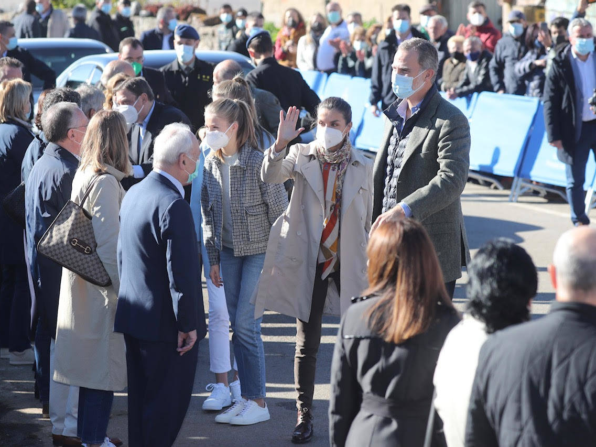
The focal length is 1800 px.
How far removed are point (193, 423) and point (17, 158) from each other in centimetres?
262

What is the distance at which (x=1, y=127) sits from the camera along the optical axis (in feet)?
40.4

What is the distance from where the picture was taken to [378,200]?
401 inches

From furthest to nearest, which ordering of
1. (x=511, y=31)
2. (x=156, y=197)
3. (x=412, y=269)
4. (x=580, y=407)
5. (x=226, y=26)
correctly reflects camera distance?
(x=226, y=26) > (x=511, y=31) > (x=156, y=197) > (x=412, y=269) > (x=580, y=407)

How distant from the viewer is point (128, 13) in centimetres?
3642

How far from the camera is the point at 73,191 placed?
9526 millimetres

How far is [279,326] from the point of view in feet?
47.7

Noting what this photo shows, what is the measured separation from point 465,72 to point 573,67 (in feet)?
22.1

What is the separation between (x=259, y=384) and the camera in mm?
10569

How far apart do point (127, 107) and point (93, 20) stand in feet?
76.8

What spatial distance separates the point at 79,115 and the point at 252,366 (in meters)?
1.77

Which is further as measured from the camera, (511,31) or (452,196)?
(511,31)

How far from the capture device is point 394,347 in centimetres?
602

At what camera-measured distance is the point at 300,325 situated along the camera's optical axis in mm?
10078

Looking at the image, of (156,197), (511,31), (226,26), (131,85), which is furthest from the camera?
(226,26)

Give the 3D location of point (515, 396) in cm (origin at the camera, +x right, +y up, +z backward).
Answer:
(58, -47, -483)

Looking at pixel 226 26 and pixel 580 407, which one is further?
pixel 226 26

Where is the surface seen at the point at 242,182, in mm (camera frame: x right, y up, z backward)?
(-322, 239, -10491)

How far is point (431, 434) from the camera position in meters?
5.77

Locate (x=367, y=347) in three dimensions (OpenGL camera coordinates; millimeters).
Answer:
(235, -419, -6052)

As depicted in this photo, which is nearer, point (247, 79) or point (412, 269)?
point (412, 269)

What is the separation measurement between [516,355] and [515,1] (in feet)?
119

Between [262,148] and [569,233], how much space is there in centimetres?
584
